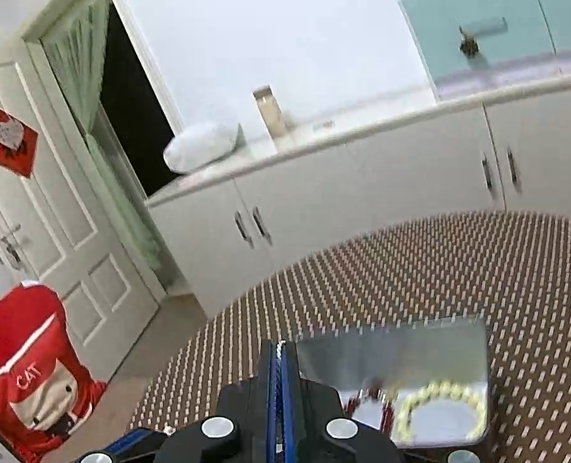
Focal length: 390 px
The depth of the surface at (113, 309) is 2.03 meters.
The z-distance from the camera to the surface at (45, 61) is 1.90 meters.
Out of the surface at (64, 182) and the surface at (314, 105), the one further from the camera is the surface at (64, 182).
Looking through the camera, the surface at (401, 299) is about 0.39 meters away.
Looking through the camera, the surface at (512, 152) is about 0.84 meters away.
